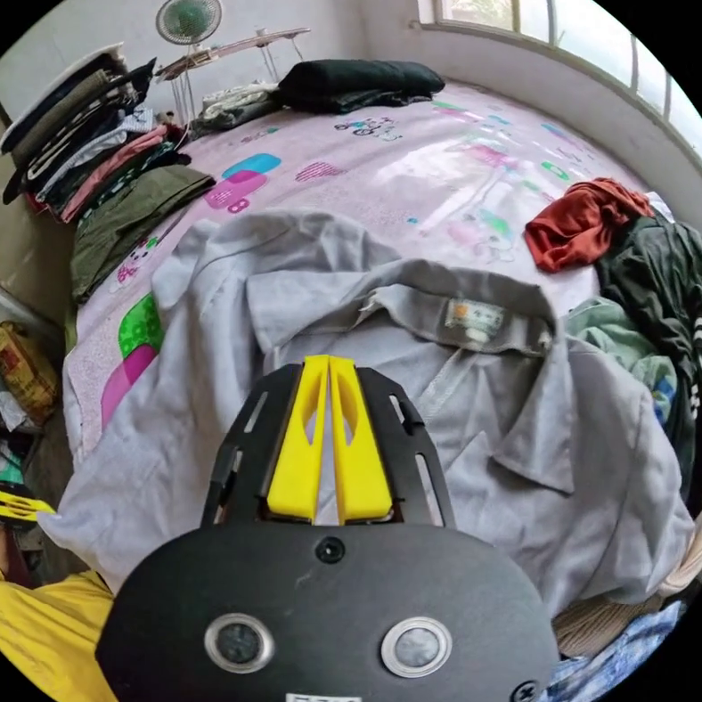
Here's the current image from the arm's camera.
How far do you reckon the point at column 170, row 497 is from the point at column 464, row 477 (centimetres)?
26.2 centimetres or so.
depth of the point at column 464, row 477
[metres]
It's roughly 0.178 metres from the lens.
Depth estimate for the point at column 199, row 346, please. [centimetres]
Somewhere near 19.1 centimetres.
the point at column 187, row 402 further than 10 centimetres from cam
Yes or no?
Yes
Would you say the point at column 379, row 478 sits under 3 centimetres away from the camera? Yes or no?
No
